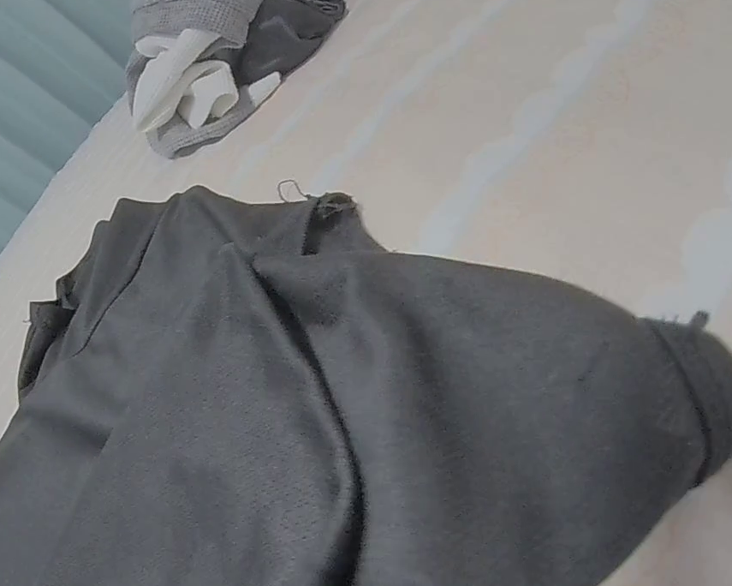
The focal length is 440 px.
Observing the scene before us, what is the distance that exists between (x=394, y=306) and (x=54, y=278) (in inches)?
16.91

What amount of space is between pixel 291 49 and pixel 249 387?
27.2 cm

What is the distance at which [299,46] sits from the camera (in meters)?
0.318

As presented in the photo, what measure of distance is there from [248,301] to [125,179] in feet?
1.202

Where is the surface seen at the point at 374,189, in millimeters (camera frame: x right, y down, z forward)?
(4, -41, 184)

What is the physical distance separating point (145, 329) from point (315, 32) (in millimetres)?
259

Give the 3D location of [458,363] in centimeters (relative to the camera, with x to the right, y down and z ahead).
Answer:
(2.7, 2.0, 13.1)

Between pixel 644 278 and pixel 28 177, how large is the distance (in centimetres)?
161.8

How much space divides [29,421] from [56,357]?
50 millimetres

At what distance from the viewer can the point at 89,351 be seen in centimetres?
22.7

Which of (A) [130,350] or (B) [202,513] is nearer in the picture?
(B) [202,513]

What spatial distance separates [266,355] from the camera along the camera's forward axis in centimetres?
14.7

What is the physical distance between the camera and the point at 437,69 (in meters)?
0.221

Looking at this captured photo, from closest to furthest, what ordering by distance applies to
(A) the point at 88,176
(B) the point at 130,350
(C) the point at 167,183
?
(B) the point at 130,350
(C) the point at 167,183
(A) the point at 88,176

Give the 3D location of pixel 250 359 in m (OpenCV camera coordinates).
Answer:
(-0.039, 0.022, 0.148)

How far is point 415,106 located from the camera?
0.687ft

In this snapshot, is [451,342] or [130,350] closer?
[451,342]

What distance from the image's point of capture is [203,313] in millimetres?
174

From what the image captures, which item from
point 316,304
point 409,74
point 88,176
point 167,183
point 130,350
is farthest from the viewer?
point 88,176

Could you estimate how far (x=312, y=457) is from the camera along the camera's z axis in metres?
0.119

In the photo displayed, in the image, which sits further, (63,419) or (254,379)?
(63,419)

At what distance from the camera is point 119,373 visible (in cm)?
19.9

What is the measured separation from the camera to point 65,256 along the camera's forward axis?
0.420 meters
